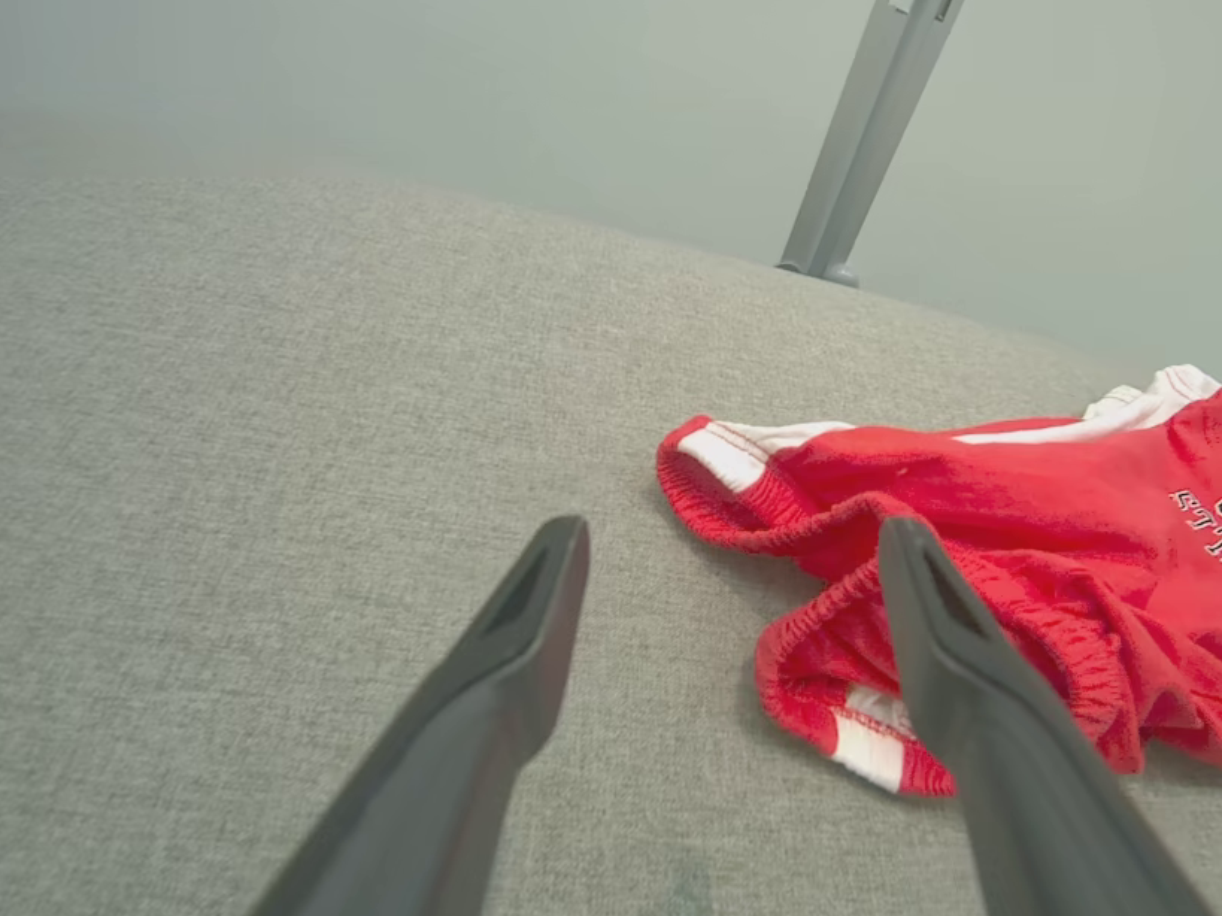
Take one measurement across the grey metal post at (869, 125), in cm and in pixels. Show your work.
Actual size ≈ 6.8 cm
Endpoints: (833, 111), (902, 138)
Size in the image = √((902 - 833)² + (138 - 111)²) = 74 px
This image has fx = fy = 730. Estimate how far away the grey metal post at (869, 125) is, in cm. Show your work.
Distance = focal length · actual size / size in the image = 730 · 6.8 / 74 = 67.1 cm
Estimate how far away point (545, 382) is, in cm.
26.4
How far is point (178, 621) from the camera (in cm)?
16.9
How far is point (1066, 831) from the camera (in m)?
0.06
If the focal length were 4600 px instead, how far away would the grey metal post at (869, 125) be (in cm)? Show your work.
Distance = focal length · actual size / size in the image = 4600 · 6.8 / 74 = 422.7 cm
